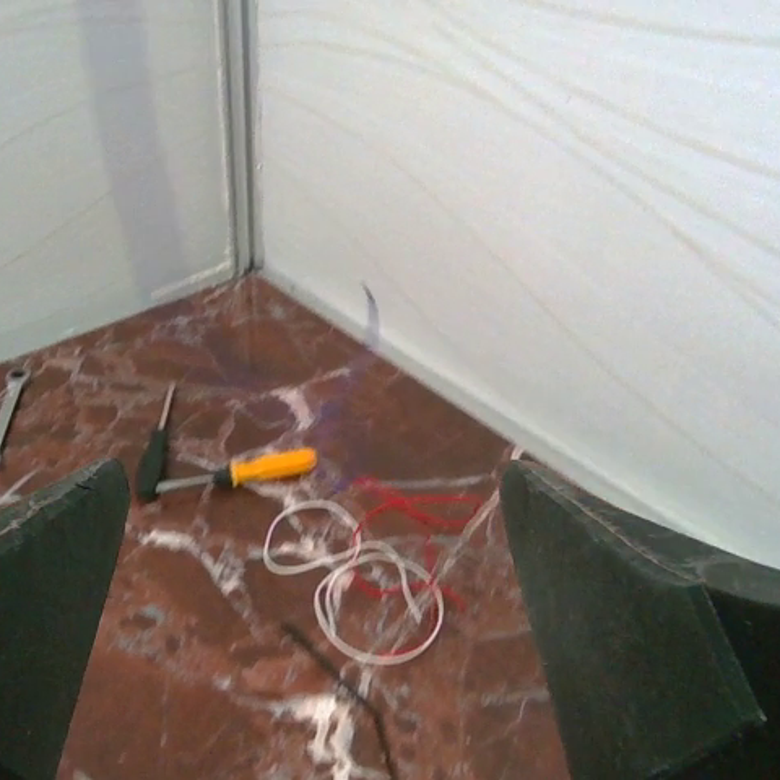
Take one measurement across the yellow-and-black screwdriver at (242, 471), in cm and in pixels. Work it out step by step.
Real size ≈ 13.0 cm
Edges: (156, 488), (315, 458)
Size in pixels = √((315 − 156)² + (488 − 458)²) = 162 px
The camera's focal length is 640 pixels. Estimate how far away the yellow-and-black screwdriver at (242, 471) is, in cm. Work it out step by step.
Depth = focal length × real size ÷ size in pixels = 640 × 13.0 ÷ 162 = 51.4 cm
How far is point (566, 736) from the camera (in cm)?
11.4
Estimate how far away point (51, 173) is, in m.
0.634
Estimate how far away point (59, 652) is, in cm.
11.3
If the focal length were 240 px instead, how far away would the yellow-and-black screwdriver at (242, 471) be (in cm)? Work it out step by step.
Depth = focal length × real size ÷ size in pixels = 240 × 13.0 ÷ 162 = 19.3 cm
